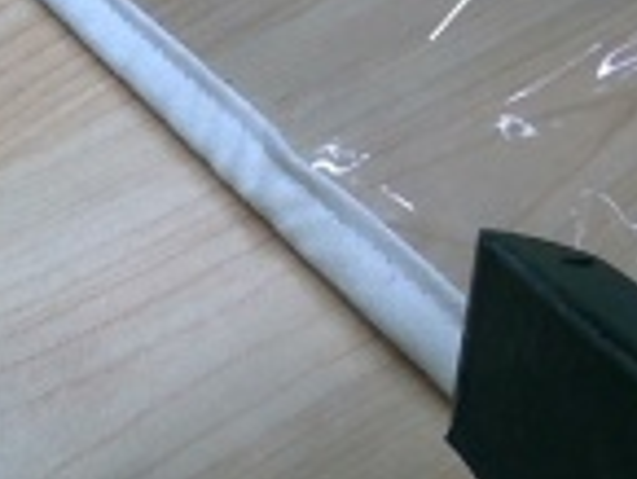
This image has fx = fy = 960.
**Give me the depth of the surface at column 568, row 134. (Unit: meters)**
Around 0.168 m

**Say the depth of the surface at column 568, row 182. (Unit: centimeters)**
Around 16.2 cm

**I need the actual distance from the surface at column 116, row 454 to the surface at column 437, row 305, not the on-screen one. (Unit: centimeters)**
Around 5.1 cm

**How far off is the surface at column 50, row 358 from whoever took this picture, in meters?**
Around 0.127 m

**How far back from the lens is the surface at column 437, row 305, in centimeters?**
Around 14.2 cm

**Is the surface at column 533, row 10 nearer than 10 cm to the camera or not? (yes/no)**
No

